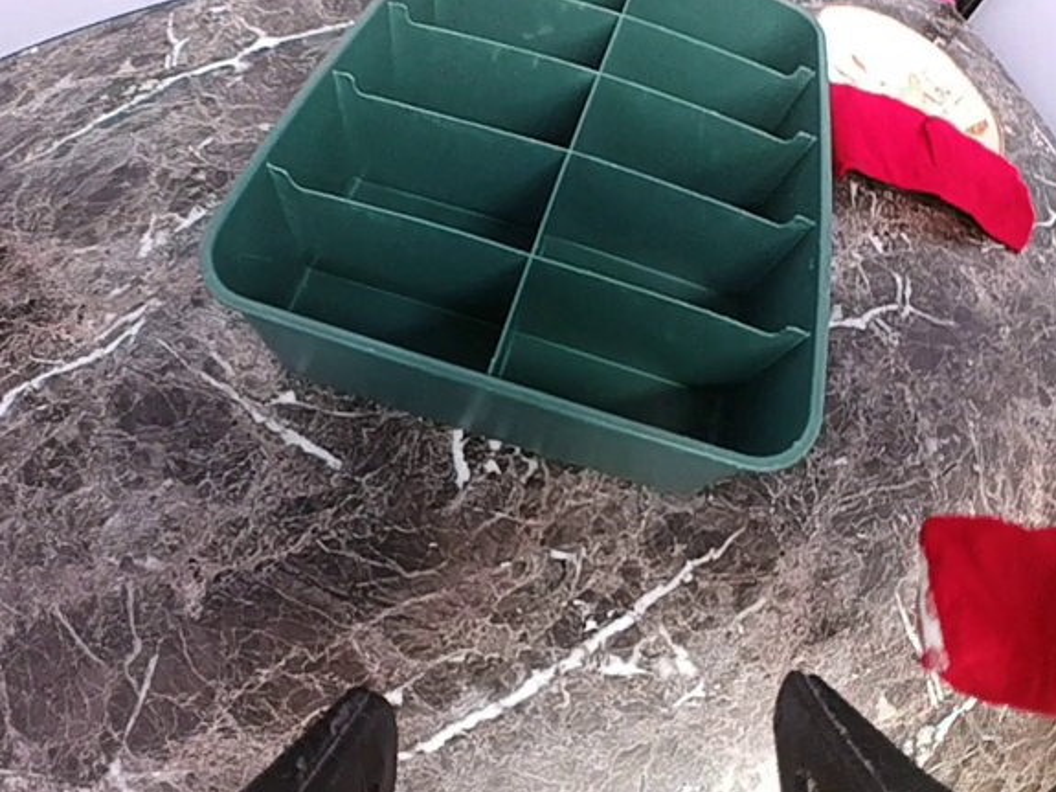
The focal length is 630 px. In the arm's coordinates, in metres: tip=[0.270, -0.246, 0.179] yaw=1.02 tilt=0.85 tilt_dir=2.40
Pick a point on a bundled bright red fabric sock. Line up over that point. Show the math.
Bundled bright red fabric sock: at (908, 149)
Going straight down, the gripper lands at: (496, 670)
Offset right in the image ≈ 0.264 m
Offset up in the image ≈ 0.304 m
Image right, in the arm's axes = (cos(yaw), sin(yaw)) = (cos(1.02), sin(1.02)) = (0.523, 0.852)
Image up, in the arm's axes = (-sin(yaw), cos(yaw)) = (-0.852, 0.523)
Move = offset right × image right + offset up × image up = 0.264 × (0.523, 0.852) + 0.304 × (-0.852, 0.523) = (-0.121, 0.384) m
New position = tip + move = (0.270, -0.246) + (-0.121, 0.384) = (0.149, 0.138) m
Length of the move = √((-0.121)² + 0.384²) = 0.403 m
Lined up before the move (within 0.02 m)? 0.403 ≥ 0.02, so no
